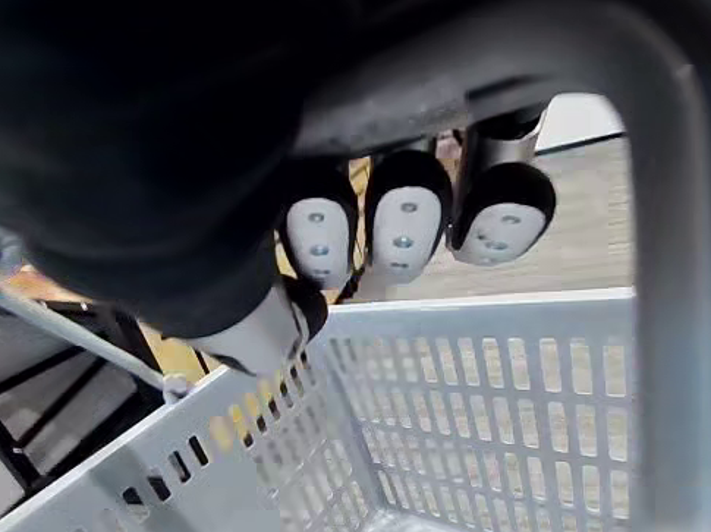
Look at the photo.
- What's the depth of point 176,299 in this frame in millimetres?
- About 72 millimeters.
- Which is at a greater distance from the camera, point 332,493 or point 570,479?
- Point 332,493.
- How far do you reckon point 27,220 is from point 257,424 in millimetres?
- About 240 millimeters.
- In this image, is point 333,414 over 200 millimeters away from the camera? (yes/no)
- Yes.
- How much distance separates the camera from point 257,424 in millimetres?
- About 270 millimeters.
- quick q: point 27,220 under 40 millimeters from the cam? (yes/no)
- No.
